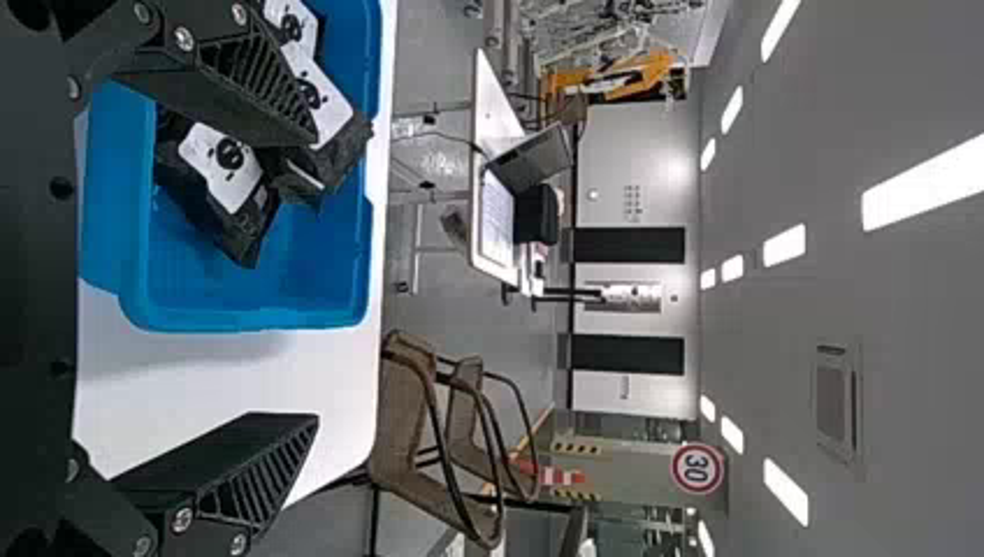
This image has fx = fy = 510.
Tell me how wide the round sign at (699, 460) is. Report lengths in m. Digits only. 0.4
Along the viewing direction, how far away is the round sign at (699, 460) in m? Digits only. 4.6
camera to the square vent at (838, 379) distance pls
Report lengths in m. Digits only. 3.7
